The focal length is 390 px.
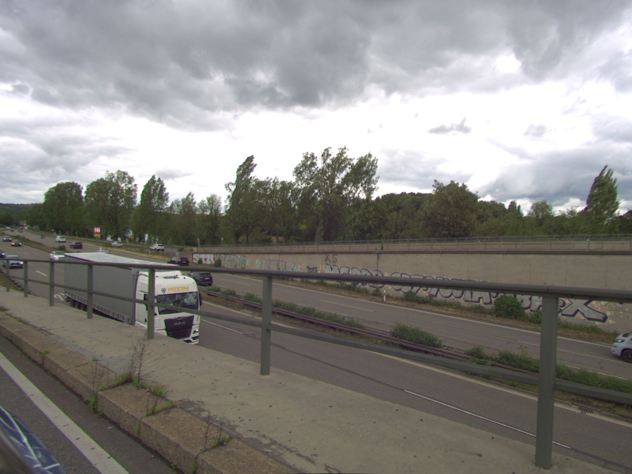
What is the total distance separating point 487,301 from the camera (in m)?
32.7

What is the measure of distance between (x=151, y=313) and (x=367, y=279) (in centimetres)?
2487

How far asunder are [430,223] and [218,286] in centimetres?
2541

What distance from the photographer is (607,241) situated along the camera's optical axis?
32.1 m

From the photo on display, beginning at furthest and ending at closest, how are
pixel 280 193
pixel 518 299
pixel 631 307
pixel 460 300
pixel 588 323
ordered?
pixel 280 193 → pixel 460 300 → pixel 518 299 → pixel 588 323 → pixel 631 307

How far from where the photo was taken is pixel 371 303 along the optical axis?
37443 mm

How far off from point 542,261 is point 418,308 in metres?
10.7

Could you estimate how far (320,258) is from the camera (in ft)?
153

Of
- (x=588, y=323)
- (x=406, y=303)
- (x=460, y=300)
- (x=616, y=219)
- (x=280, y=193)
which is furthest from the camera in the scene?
(x=280, y=193)

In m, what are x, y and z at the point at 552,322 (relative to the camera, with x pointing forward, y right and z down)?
(28.81, 17.67, 6.23)

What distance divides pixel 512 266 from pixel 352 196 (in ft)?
124

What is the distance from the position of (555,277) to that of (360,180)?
1670 inches

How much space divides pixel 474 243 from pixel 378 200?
16571 millimetres

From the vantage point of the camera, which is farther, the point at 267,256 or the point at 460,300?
the point at 267,256

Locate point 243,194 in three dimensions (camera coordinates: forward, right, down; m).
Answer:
(72.59, -13.16, -7.51)

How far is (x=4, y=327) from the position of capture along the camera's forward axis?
6.80m

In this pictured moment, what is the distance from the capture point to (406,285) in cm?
3828

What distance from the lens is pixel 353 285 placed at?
140 ft

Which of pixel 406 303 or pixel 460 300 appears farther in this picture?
pixel 406 303

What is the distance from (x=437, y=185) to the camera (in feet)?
152

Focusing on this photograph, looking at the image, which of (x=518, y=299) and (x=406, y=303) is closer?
(x=518, y=299)

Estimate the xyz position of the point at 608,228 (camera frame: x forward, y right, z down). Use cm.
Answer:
(3990, 3057, -88)

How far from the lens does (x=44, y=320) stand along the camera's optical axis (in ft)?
24.1
